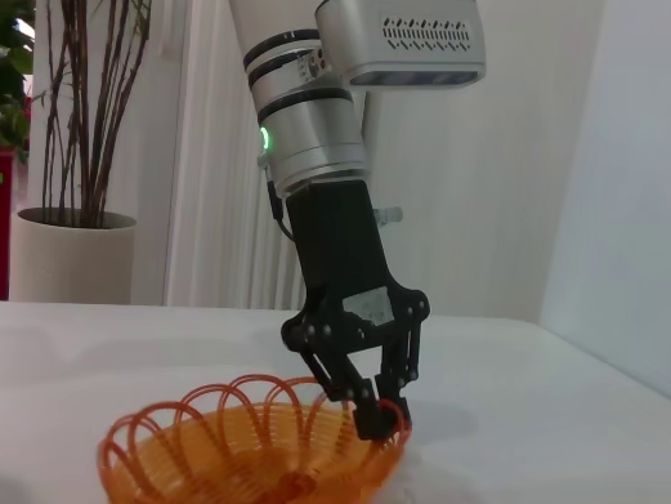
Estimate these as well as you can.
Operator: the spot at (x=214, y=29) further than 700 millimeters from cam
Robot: Yes
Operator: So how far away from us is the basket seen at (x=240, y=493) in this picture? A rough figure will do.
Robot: Roughly 433 millimeters
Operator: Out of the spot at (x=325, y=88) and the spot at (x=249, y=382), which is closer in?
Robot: The spot at (x=325, y=88)
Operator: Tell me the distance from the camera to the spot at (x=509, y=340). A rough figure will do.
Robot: Roughly 827 millimeters
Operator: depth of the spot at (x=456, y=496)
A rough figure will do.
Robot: Roughly 468 millimeters
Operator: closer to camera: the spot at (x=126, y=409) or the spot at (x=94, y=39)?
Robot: The spot at (x=126, y=409)
